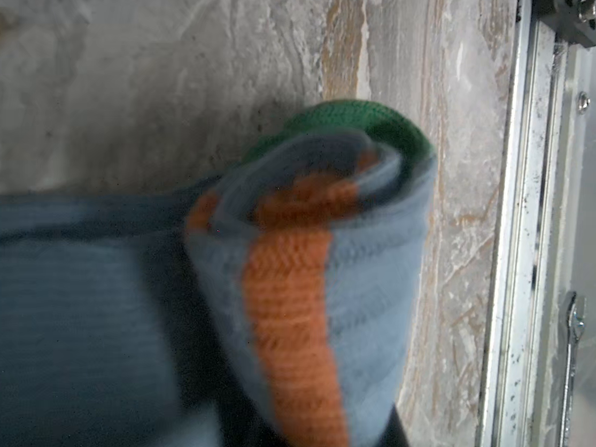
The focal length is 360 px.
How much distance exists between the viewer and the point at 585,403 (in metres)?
0.261

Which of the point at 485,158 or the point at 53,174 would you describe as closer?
the point at 53,174

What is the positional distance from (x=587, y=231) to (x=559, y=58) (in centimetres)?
11.5

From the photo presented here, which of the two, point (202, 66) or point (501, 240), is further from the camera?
point (501, 240)

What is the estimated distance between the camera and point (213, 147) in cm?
8.5

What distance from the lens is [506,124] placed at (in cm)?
15.8

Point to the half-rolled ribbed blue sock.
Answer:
(302, 276)

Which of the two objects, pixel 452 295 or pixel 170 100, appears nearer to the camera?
pixel 170 100

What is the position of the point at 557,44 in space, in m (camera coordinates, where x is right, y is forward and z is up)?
(0.142, 0.175, 0.091)

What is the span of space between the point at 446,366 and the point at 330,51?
12.8cm

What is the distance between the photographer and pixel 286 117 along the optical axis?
9.4 cm

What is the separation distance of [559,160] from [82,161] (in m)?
0.226

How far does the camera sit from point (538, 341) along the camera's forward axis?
20.1 cm

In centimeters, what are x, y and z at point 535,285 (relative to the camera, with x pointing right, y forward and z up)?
(13.3, 19.2, -3.2)

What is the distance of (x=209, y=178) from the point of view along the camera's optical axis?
0.272 ft

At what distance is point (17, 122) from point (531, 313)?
9.02 inches

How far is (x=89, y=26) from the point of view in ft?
0.227

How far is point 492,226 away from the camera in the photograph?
0.160 metres
